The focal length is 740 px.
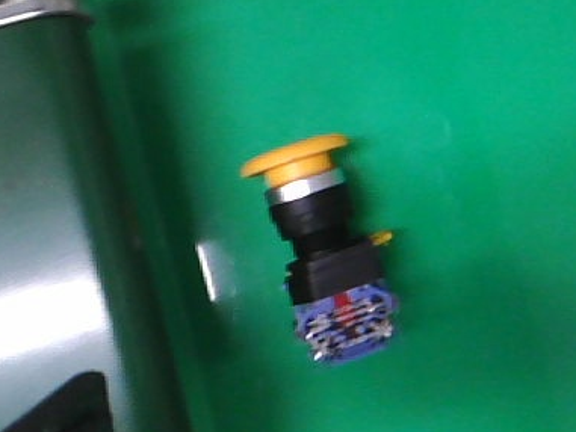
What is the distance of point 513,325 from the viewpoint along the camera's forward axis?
28.5cm

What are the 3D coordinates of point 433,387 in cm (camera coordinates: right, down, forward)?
(5.6, 6.6, 28.2)

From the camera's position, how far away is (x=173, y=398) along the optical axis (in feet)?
0.717

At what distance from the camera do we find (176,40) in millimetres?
289

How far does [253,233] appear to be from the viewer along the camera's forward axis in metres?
0.286

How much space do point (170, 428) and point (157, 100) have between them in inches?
5.01

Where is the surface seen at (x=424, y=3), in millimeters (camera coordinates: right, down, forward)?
(54, -85, 295)

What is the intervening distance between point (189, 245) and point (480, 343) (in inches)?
4.64

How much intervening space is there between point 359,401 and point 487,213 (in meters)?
0.088

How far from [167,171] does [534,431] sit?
0.565ft

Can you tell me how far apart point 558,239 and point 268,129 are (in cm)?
12.3

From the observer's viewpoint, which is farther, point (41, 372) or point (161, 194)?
point (161, 194)

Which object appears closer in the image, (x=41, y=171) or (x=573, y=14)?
(x=41, y=171)

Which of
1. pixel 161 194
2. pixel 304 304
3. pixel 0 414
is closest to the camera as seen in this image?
pixel 0 414

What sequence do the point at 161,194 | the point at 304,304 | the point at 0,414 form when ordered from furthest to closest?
the point at 161,194 > the point at 304,304 > the point at 0,414

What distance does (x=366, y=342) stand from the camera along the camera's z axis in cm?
26.0

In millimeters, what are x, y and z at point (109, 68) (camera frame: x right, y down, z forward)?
(-66, -55, 286)

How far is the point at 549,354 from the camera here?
285 millimetres

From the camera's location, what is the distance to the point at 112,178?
0.733ft

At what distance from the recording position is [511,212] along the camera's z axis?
289 millimetres

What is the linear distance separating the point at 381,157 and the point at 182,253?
0.085 metres

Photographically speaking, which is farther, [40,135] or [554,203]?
[554,203]

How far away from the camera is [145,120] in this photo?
0.286 m
